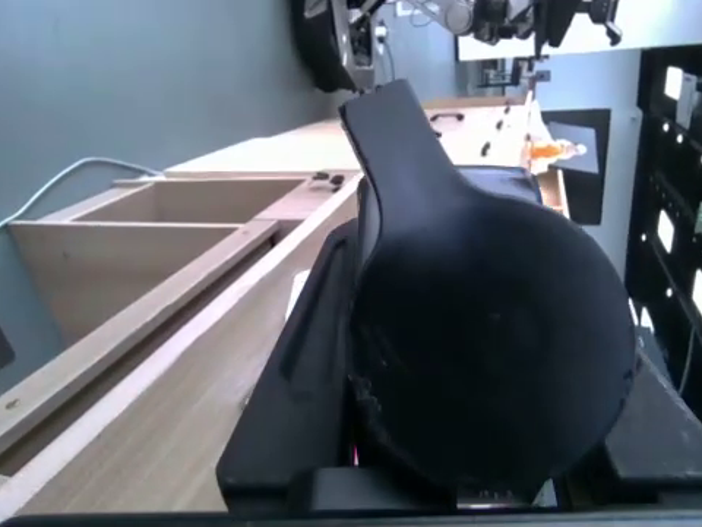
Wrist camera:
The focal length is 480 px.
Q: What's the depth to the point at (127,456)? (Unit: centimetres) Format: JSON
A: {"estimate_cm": 39.3}
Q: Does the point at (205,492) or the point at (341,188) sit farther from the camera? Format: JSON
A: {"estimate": "point at (341,188)"}
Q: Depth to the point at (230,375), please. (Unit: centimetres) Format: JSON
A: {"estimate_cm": 52.2}
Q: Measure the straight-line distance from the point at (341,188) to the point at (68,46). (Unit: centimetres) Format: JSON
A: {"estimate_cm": 74.2}
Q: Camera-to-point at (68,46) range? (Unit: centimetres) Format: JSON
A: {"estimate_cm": 110.3}
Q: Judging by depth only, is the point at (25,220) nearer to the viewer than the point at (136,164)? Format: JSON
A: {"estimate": true}
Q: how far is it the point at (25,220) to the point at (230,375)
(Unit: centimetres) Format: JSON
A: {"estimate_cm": 77.8}
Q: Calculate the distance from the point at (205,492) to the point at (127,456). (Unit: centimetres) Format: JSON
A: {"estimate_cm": 12.9}
